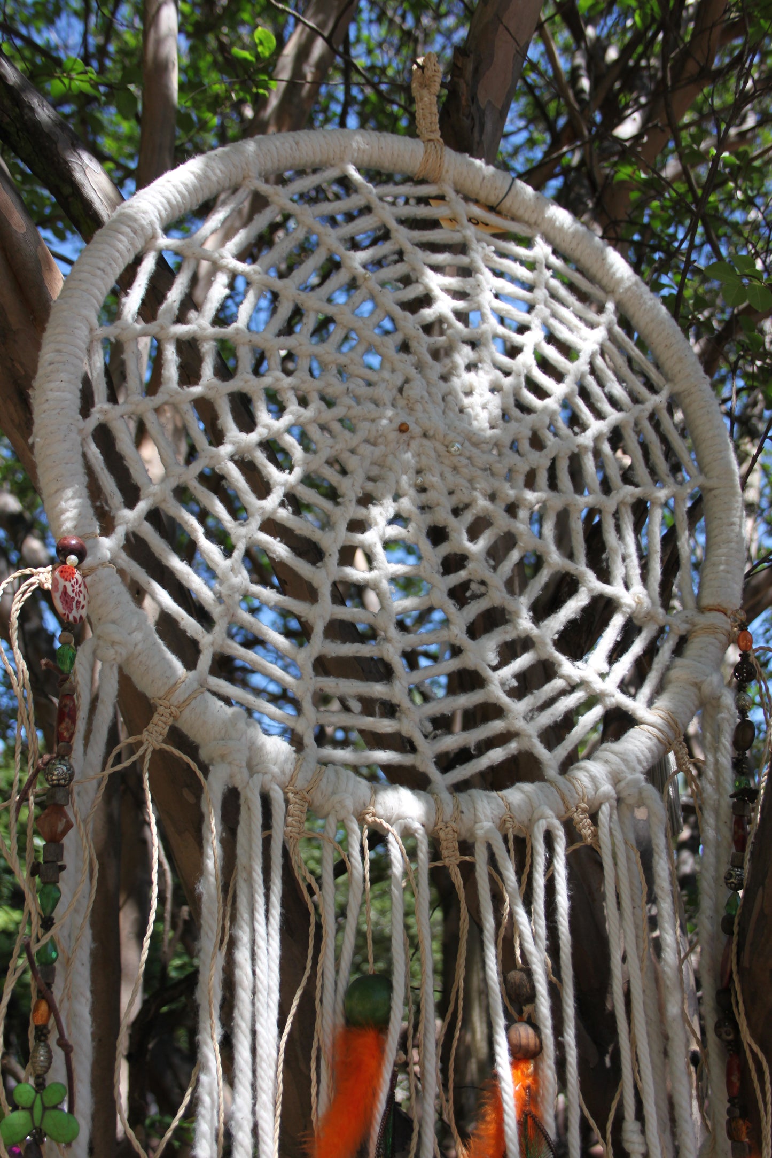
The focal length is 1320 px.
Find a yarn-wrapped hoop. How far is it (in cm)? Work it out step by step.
Position in the image: (392, 467)
Opposite edges: (80, 258), (705, 675)
Size in pixels = √((705 - 80)² + (675 - 258)²) = 751 px
True size ≈ 32.0 cm
Depth = focal length · true size / size in pixels = 1320 · 32.0 / 751 = 56.2 cm
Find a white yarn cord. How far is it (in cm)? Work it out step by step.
Position in the image: (272, 954)
Opposite edges: (268, 1152), (275, 784)
Size in pixels = √((275 - 268)² + (1152 - 784)²) = 368 px
True size ≈ 13.0 cm
Depth = focal length · true size / size in pixels = 1320 · 13.0 / 368 = 46.6 cm
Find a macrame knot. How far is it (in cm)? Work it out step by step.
Position in the image: (428, 116)
Opposite edges: (427, 52), (430, 181)
Size in pixels = √((430 - 427)² + (181 - 52)²) = 129 px
True size ≈ 5.8 cm
Depth = focal length · true size / size in pixels = 1320 · 5.8 / 129 = 59.3 cm
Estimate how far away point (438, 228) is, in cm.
59.8
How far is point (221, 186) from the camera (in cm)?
53.7
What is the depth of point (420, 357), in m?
0.568
